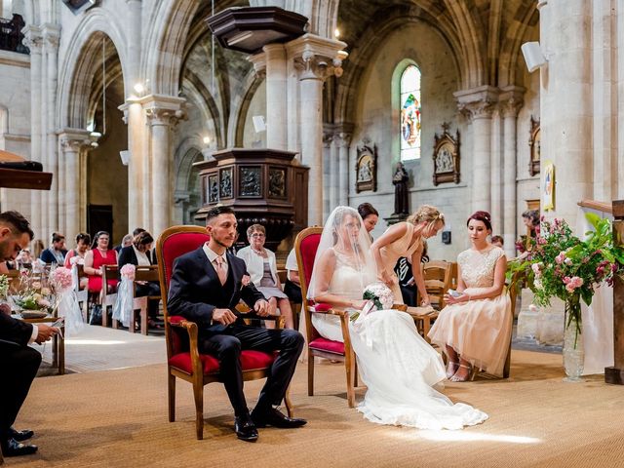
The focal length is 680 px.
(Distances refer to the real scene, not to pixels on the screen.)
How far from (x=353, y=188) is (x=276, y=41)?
9755mm

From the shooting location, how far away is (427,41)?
18.3 meters

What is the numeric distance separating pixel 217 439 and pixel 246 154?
6.37 m

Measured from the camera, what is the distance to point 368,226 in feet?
19.3

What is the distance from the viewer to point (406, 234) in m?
5.43

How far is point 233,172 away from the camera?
386 inches

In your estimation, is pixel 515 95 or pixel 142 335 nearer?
pixel 142 335

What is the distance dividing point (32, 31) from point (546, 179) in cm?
1753

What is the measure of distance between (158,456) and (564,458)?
80.1 inches

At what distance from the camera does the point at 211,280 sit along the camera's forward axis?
4.08m

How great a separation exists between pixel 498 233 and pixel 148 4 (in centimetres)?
977

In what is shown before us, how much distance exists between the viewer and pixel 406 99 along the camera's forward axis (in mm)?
19141

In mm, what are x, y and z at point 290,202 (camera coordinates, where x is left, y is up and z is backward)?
(327, 472, -10156)

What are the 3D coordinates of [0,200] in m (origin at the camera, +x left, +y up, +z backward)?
(9.21, 0.99, -20.16)

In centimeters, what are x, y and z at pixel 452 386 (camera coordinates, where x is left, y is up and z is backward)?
(-110, -119, -531)

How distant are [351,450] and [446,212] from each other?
1457 centimetres

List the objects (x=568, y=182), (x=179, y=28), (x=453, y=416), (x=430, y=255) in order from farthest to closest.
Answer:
(x=430, y=255) → (x=179, y=28) → (x=568, y=182) → (x=453, y=416)

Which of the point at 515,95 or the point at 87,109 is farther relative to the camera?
the point at 87,109

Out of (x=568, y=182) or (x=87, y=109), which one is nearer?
(x=568, y=182)

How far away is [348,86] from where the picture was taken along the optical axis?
800 inches

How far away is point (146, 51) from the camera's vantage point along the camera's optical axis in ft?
50.9

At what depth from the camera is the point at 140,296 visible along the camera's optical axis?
9.16 metres

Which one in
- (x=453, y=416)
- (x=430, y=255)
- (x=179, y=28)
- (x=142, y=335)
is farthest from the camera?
(x=430, y=255)
